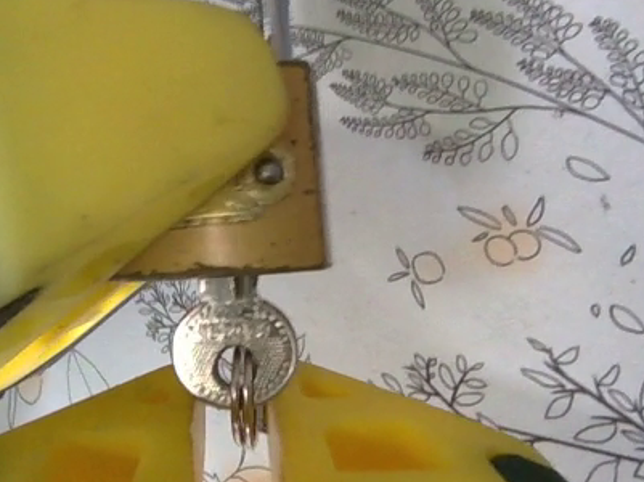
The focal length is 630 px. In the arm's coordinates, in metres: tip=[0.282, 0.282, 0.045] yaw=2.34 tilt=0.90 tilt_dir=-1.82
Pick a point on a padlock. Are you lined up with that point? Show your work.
Padlock: pixel (285, 188)
Where the gripper would land if lowered straight down: (237, 391)
Offset right in the image ≈ 0.020 m
Offset up in the image ≈ 0.024 m
Image right, in the arm's axes = (cos(yaw), sin(yaw)) = (cos(2.34), sin(2.34)) = (-0.696, 0.718)
Image up, in the arm's axes = (-sin(yaw), cos(yaw)) = (-0.718, -0.696)
Move = offset right × image right + offset up × image up = 0.020 × (-0.696, 0.718) + 0.024 × (-0.718, -0.696) = (-0.031, -0.002) m
Target = tip + move = (0.282, 0.282) + (-0.031, -0.002) = (0.251, 0.280) m
Distance to move = √((-0.031)² + (-0.002)²) = 0.031 m
Lined up (within 0.02 m)? 0.031 ≥ 0.02, so no
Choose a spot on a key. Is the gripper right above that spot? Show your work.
Key: pixel (232, 343)
Where the gripper would land if lowered straight down: (237, 391)
Offset right in the image ≈ 0.011 m
Offset up in the image ≈ 0.007 m
Image right, in the arm's axes = (cos(yaw), sin(yaw)) = (cos(2.34), sin(2.34)) = (-0.696, 0.718)
Image up, in the arm's axes = (-sin(yaw), cos(yaw)) = (-0.718, -0.696)
Move = offset right × image right + offset up × image up = 0.011 × (-0.696, 0.718) + 0.007 × (-0.718, -0.696) = (-0.013, 0.003) m
Target = tip + move = (0.282, 0.282) + (-0.013, 0.003) = (0.269, 0.285) m
Distance to move = √((-0.013)² + 0.003²) = 0.013 m
Lined up (within 0.02 m)? 0.013 < 0.02, so yes
